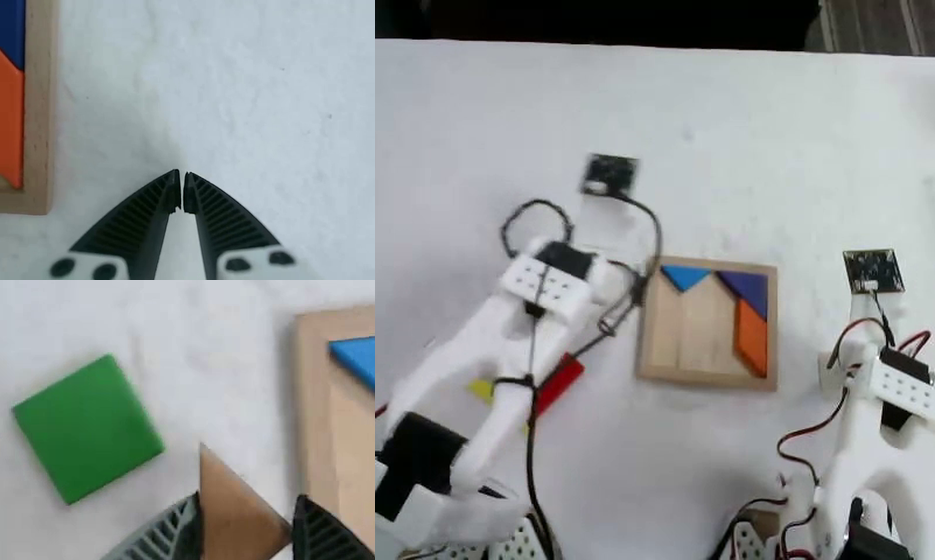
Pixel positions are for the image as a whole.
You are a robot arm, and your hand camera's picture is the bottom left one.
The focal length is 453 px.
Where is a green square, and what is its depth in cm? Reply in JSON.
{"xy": [88, 427], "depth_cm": 14.4}
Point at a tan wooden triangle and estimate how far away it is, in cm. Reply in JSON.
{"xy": [229, 538], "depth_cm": 11.2}
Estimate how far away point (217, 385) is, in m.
0.153
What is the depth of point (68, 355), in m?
0.149
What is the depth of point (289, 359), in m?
0.154
